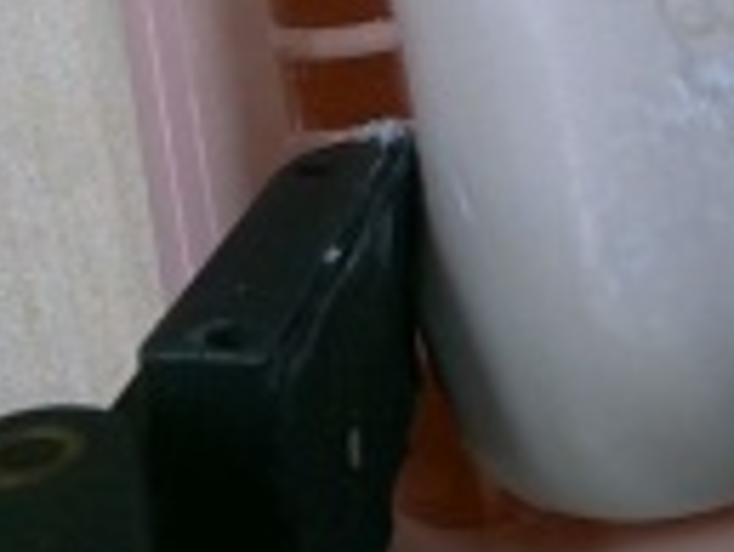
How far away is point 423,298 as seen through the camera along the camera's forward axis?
0.090m

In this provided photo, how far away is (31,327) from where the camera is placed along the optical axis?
13.7 cm

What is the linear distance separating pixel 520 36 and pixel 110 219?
6.0 cm

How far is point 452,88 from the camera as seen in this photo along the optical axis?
0.271 ft

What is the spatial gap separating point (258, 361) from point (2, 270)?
77mm

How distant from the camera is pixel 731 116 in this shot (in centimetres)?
9.1

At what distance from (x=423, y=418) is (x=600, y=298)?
16 millimetres

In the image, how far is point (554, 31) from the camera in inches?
3.58

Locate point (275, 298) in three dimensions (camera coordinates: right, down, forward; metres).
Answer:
(-0.005, 0.001, 0.073)

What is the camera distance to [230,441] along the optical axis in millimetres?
69

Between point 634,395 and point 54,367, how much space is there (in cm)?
6.8

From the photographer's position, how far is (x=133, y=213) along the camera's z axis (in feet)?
0.446

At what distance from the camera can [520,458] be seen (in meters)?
0.087

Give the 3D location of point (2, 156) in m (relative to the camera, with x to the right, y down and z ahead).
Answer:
(-0.037, -0.013, 0.138)

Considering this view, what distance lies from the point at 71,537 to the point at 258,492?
0.40 inches

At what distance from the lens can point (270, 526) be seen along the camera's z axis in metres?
0.071

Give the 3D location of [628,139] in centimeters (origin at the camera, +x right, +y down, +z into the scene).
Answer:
(2.0, -1.0, 9.1)

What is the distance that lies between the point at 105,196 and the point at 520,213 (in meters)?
0.065
